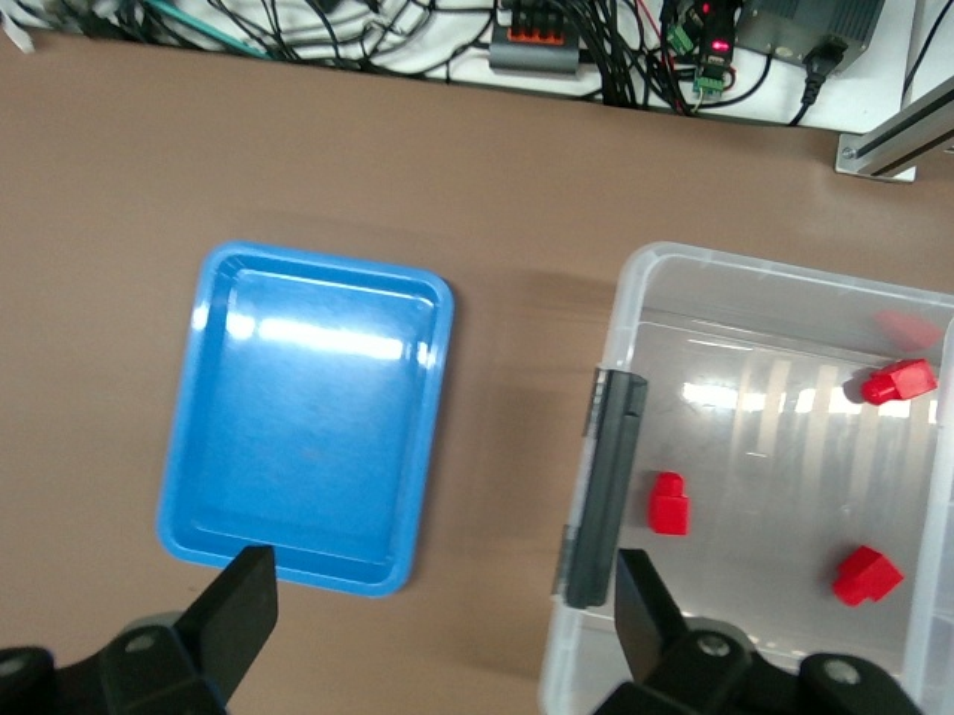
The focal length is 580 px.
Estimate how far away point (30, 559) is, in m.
0.612
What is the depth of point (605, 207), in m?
0.595
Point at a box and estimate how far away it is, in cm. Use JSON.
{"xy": [753, 350], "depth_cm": 57.7}
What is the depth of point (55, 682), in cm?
10.1
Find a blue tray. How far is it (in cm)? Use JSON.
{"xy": [309, 393], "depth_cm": 60.4}
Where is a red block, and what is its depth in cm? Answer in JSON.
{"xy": [866, 574], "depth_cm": 54.1}
